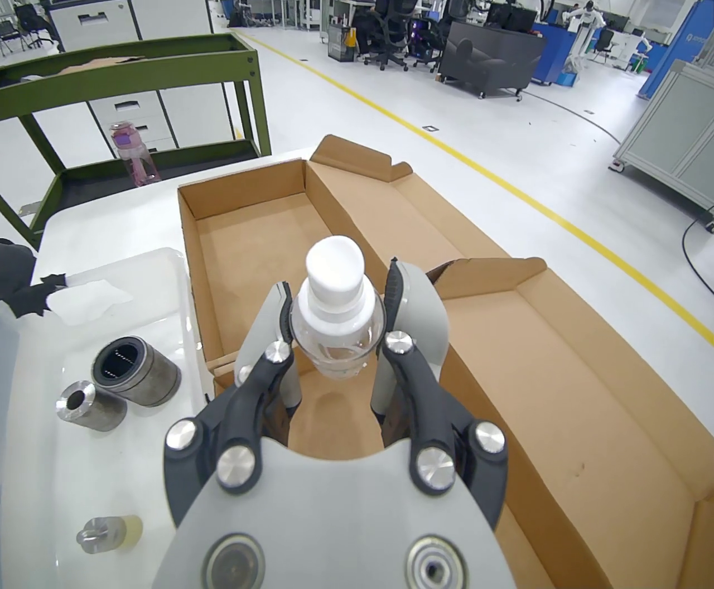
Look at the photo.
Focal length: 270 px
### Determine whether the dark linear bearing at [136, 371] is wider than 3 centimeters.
Yes.

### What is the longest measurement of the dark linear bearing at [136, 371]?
8.2 centimeters.

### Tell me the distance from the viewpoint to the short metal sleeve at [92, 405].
23.4 centimeters.

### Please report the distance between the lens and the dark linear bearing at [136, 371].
23.4 centimeters.

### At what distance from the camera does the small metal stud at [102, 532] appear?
18.0 centimeters.

